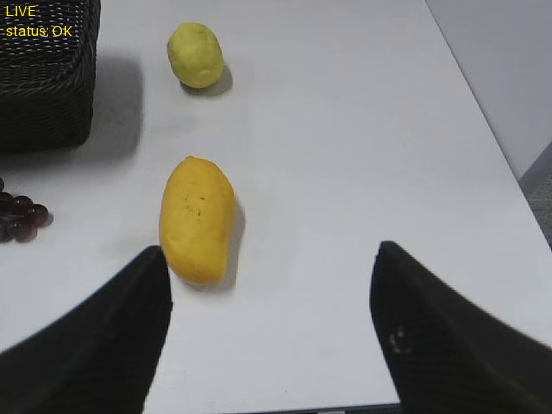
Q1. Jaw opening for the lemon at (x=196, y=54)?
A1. The breadth of the lemon at (x=196, y=54) is about 2.2 inches.

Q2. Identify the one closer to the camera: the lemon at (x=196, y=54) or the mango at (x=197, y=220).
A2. Measured from the camera, the closer of the lemon at (x=196, y=54) and the mango at (x=197, y=220) is the mango.

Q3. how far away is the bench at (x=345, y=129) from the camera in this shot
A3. The bench at (x=345, y=129) sits 17.0 inches from the camera.

